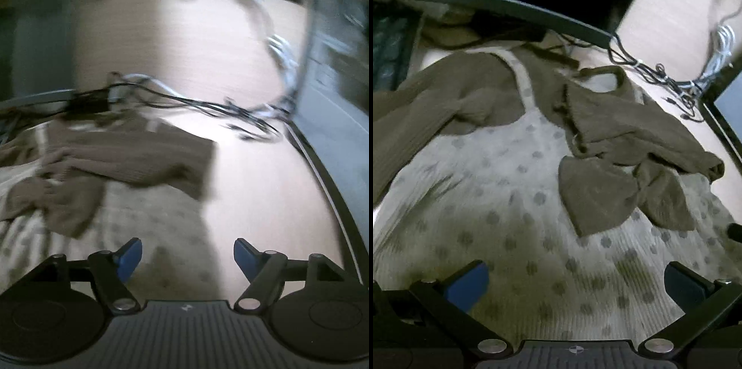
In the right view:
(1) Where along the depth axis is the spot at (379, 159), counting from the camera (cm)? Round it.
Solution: It's 16 centimetres away.
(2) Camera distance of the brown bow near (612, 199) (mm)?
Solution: Maybe 237 millimetres.
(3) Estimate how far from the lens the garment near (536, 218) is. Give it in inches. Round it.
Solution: Looks like 8 inches.
